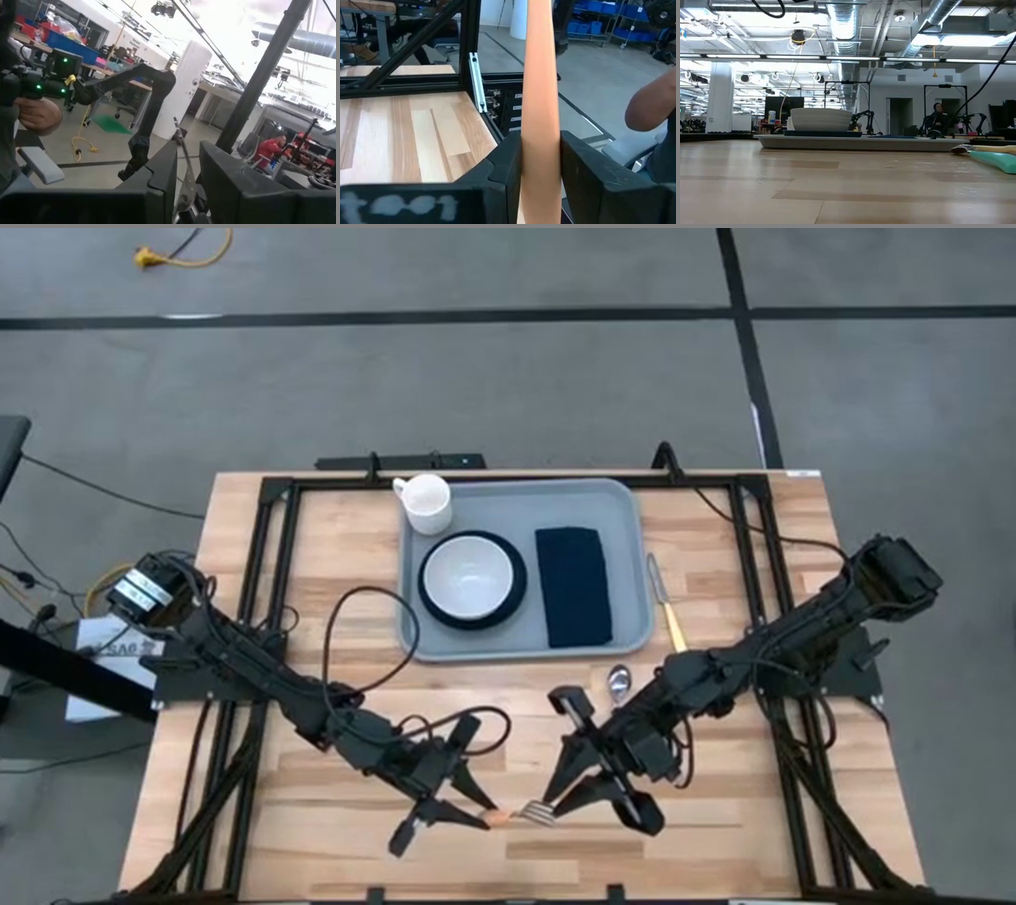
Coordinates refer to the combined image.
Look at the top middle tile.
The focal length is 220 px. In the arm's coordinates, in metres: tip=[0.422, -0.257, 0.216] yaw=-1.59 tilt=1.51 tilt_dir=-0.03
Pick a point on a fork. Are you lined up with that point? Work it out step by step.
Fork: pixel (541, 81)
Spot straight below the gripper: (542, 142)
Error right in the picture ≈ -0.006 m
Error up in the picture ≈ 0.010 m
Picture right, in the arm's axes = (cos(yaw), sin(yaw)) = (cos(-1.59), sin(-1.59)) = (-0.019, -1.000)
Picture up, in the arm's axes = (-sin(yaw), cos(yaw)) = (1.000, -0.019)
Move = error right · picture right + error up · picture up = -0.006 · (-0.019, -1.000) + 0.010 · (1.000, -0.019) = (0.010, 0.006) m
Target = tip + move = (0.422, -0.257) + (0.010, 0.006) = (0.432, -0.251) m
Length of the move = √(0.010² + 0.006²) = 0.012 m
Lined up (within 0.02 m)? 0.012 < 0.02, so yes
